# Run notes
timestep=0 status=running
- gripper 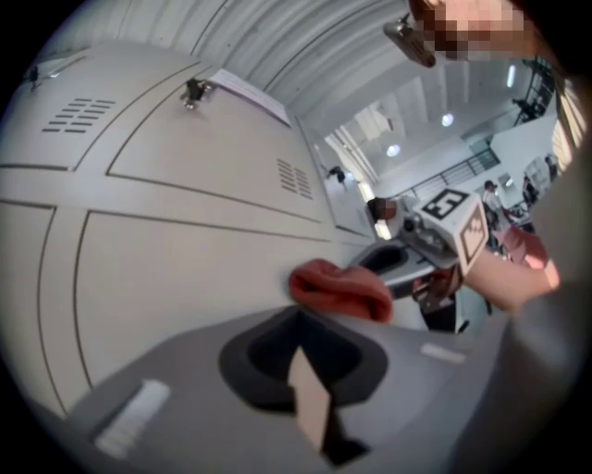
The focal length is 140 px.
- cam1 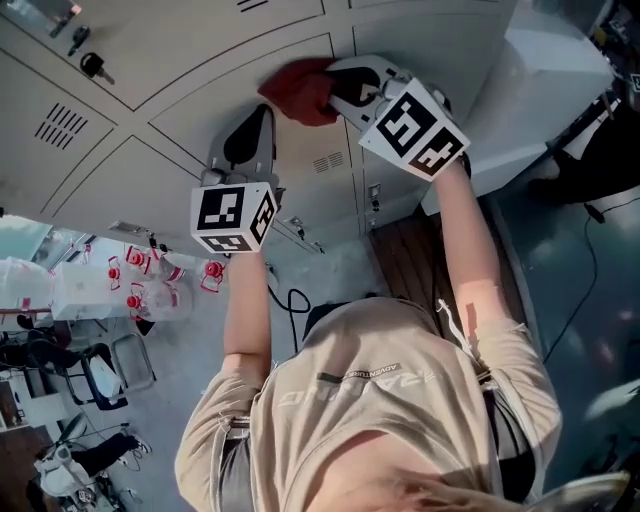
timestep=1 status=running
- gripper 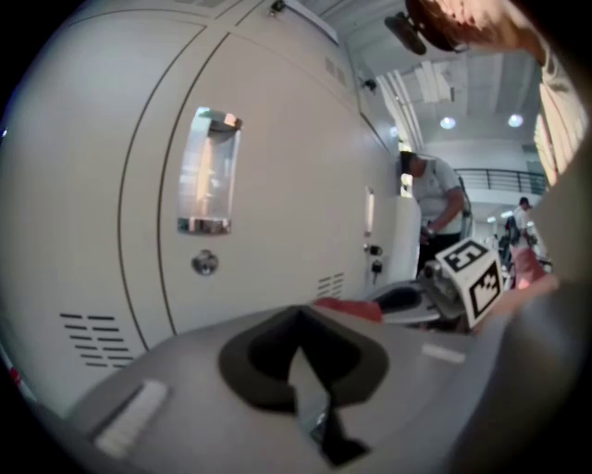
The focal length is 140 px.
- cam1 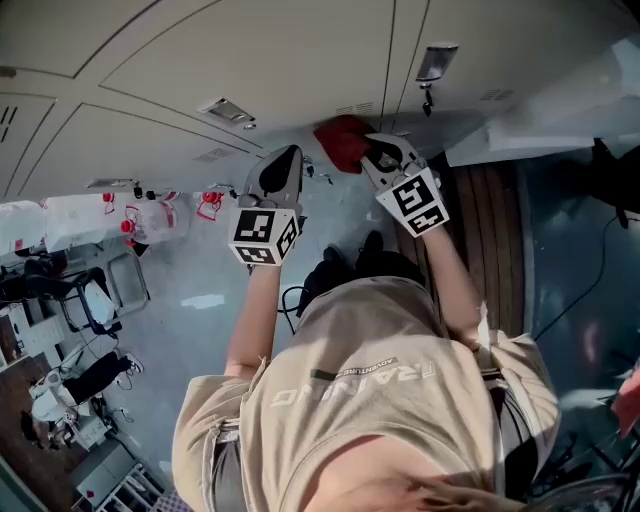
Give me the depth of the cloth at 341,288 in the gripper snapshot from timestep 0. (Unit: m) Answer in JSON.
{"answer_m": 0.105}

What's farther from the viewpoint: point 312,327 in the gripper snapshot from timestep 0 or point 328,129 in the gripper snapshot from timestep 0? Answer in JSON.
{"answer": "point 328,129 in the gripper snapshot from timestep 0"}

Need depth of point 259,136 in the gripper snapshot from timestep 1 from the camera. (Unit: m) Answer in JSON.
{"answer_m": 0.116}

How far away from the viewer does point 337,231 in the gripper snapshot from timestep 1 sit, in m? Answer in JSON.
{"answer_m": 0.210}

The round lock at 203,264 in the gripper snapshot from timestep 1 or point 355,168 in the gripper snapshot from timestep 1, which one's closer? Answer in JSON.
{"answer": "round lock at 203,264 in the gripper snapshot from timestep 1"}

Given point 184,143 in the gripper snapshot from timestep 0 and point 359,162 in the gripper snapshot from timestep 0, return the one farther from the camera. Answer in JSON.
{"answer": "point 359,162 in the gripper snapshot from timestep 0"}

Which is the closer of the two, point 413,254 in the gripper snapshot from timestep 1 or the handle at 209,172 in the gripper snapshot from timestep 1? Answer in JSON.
{"answer": "handle at 209,172 in the gripper snapshot from timestep 1"}

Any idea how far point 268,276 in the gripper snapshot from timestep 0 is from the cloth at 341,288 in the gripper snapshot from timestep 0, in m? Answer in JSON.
{"answer_m": 0.063}

